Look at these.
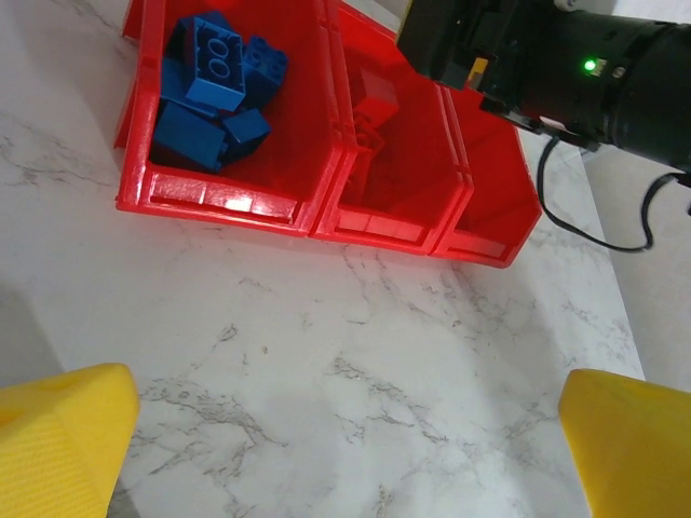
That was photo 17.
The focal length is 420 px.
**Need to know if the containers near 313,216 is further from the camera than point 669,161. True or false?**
true

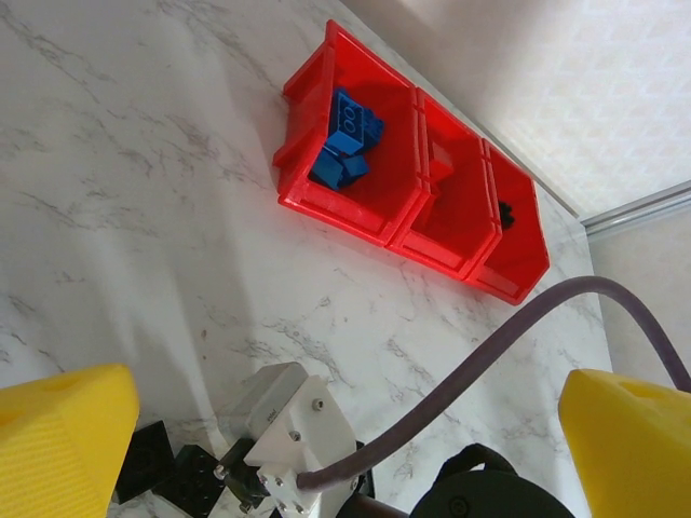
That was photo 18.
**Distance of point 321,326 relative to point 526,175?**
15.1 inches

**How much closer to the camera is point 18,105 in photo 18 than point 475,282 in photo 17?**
6.8 inches

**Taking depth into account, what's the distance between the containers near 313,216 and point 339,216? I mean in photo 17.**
0.9 inches

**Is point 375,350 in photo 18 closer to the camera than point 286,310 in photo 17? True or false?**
false

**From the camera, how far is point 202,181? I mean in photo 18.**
13.4 inches

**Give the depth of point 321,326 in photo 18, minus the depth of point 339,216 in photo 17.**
2.8 inches

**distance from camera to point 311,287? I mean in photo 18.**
14.8 inches

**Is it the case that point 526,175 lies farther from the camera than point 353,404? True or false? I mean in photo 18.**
true

